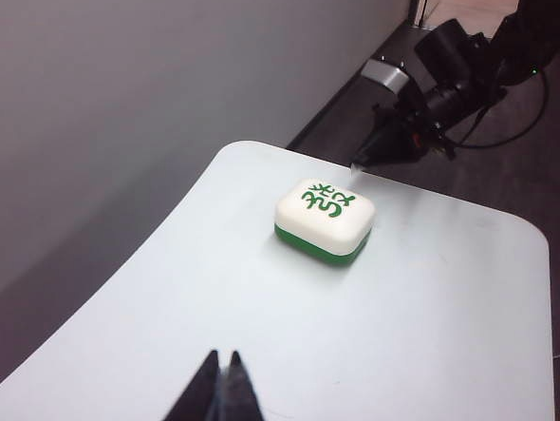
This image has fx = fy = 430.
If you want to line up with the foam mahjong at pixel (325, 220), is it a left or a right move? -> Right
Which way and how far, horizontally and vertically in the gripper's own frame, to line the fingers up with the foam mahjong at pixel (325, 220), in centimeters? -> 7.2cm to the right, 17.3cm down
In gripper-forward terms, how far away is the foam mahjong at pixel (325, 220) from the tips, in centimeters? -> 33.4cm
